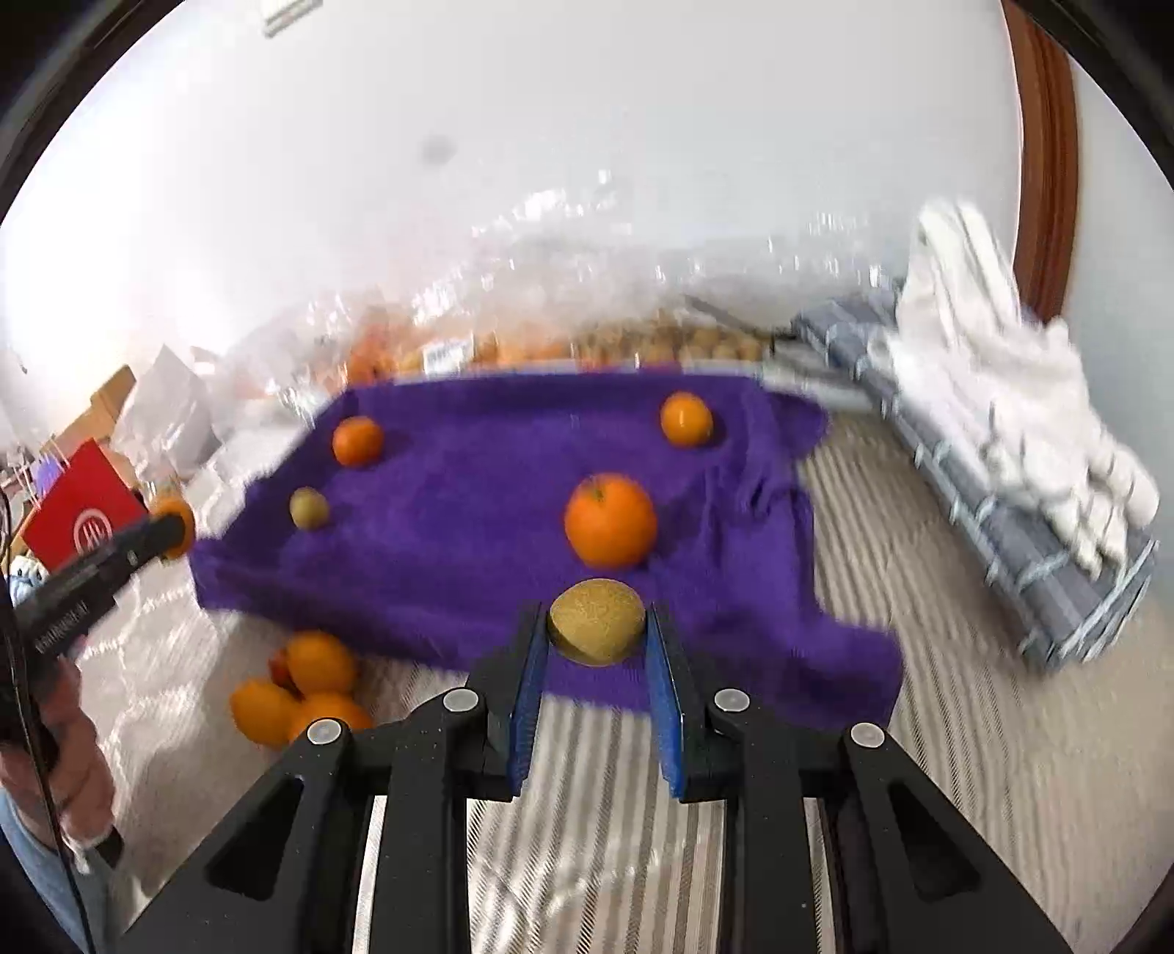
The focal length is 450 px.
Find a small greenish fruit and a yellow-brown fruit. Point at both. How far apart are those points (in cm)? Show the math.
Small greenish fruit: at (308, 508), depth ≈ 24.8 cm
Yellow-brown fruit: at (596, 621), depth ≈ 10.4 cm
Offset across the image ≈ 18.6 cm
Depth offset = 24.8 − 10.4 = 14.4 cm
Total distance = √(offset across the image² + depth offset²) = √(18.6² + 14.4²) = 23.5 cm
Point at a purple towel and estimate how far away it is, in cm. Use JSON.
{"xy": [469, 544], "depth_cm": 23.7}
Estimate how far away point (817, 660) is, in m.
0.134
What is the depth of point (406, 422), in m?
0.334
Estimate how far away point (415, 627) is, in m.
0.165
